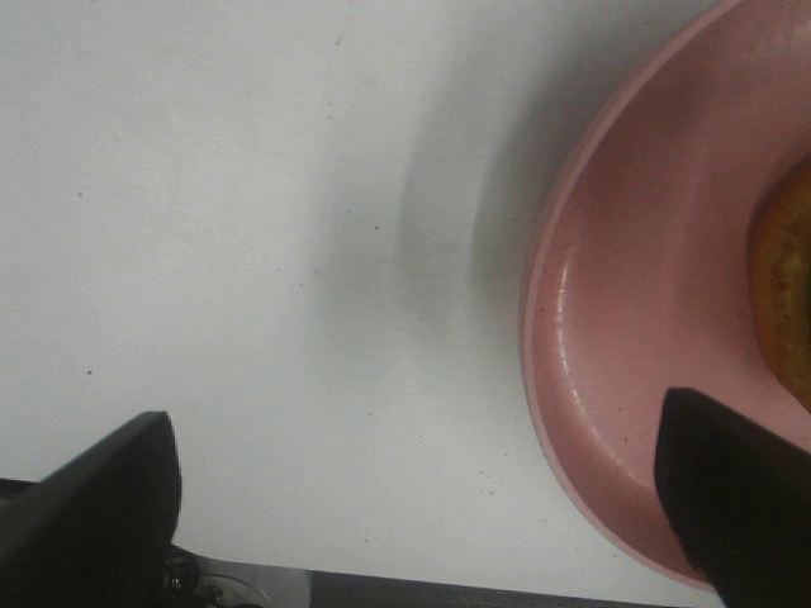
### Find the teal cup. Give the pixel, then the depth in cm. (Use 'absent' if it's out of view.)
absent

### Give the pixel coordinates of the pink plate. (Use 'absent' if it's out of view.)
x=597, y=366

